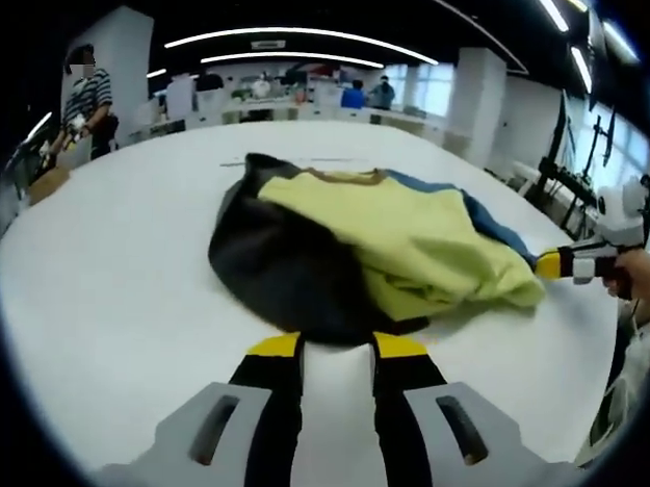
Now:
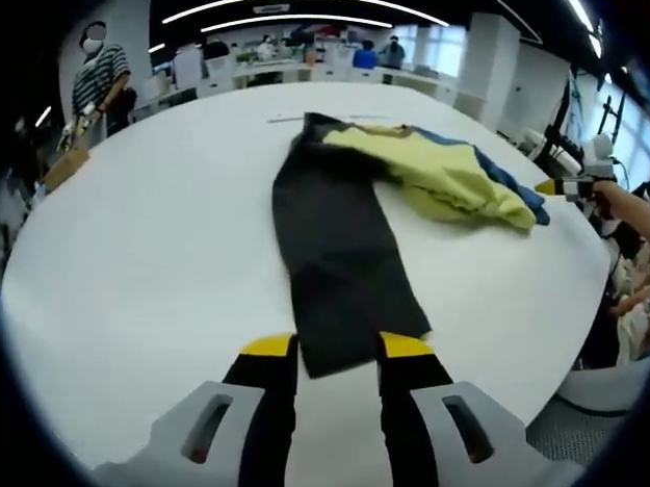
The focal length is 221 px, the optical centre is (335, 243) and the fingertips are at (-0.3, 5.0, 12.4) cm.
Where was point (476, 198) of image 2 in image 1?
[465, 282]
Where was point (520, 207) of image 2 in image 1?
[526, 280]
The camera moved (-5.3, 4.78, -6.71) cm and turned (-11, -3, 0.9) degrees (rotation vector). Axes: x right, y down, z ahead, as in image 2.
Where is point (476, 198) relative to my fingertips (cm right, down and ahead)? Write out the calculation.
In image 1: (465, 282)
Lens distortion: too large to triangulate
Depth ≈ 19.4 cm
Right of the camera ≈ 14.9 cm
Down from the camera ≈ -4.7 cm
Offset = (right, down, depth) - fingertips = (14.9, -4.7, 19.4) - (-0.3, 5.0, 12.4) = (15.2, -9.7, 7.0) cm
Would closing now pinch that exact spot? no
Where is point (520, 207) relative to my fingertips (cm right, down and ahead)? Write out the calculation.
In image 1: (526, 280)
Lens distortion: too large to triangulate
Depth ≈ 20.0 cm
Right of the camera ≈ 23.1 cm
Down from the camera ≈ -4.4 cm
Offset = (right, down, depth) - fingertips = (23.1, -4.4, 20.0) - (-0.3, 5.0, 12.4) = (23.4, -9.4, 7.6) cm
Would closing now pinch that exact spot? no
